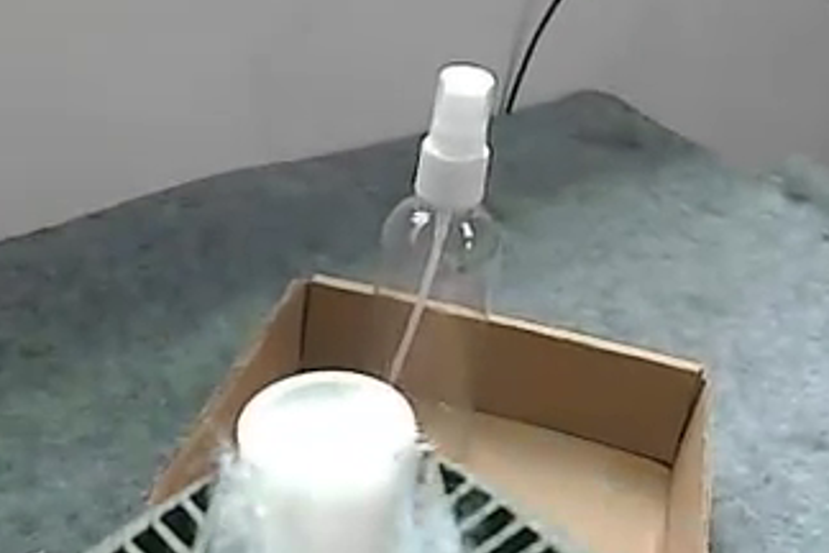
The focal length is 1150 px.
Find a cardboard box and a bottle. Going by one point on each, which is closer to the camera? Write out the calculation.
Cardboard box: pixel (587, 428), depth ~ 44.6 cm
Bottle: pixel (441, 236), depth ~ 39.3 cm
Compare the depths: 39.3 < 44.6
Answer: bottle
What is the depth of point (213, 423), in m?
0.39
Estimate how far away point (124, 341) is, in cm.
48.8
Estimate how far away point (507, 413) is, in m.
0.46
